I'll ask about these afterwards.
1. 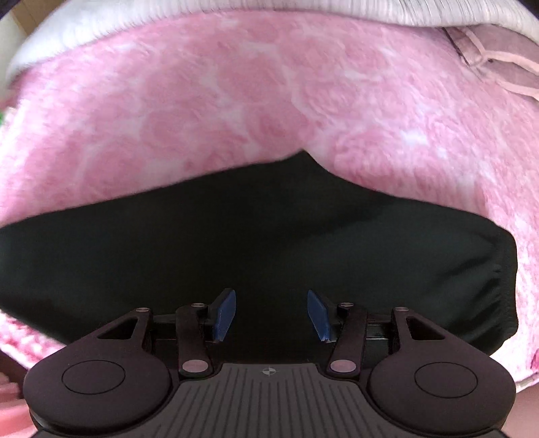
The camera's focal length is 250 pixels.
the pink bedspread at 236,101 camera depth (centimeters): 34.0
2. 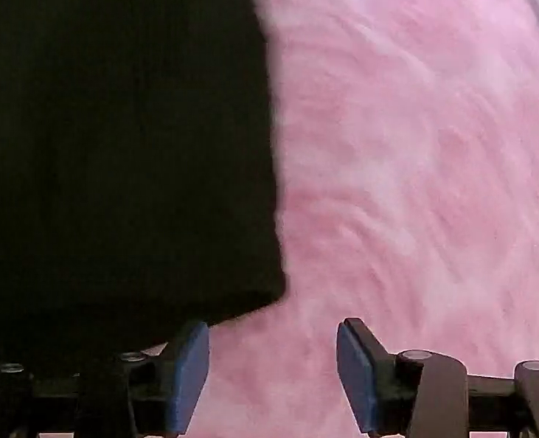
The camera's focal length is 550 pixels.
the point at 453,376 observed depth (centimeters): 8.9
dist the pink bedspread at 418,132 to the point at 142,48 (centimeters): 17.0
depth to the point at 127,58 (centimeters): 21.6
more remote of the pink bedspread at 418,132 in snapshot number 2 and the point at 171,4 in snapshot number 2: pink bedspread at 418,132 in snapshot number 2
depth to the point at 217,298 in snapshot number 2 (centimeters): 21.2
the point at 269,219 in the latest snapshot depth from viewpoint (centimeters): 23.7
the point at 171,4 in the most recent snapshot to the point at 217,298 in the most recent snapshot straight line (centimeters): 13.3
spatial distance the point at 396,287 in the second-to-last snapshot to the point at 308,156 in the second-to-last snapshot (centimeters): 17.2
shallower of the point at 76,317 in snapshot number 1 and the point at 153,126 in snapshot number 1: point at 76,317 in snapshot number 1
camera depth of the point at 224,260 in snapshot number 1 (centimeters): 24.0
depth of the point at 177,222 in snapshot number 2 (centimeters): 21.1
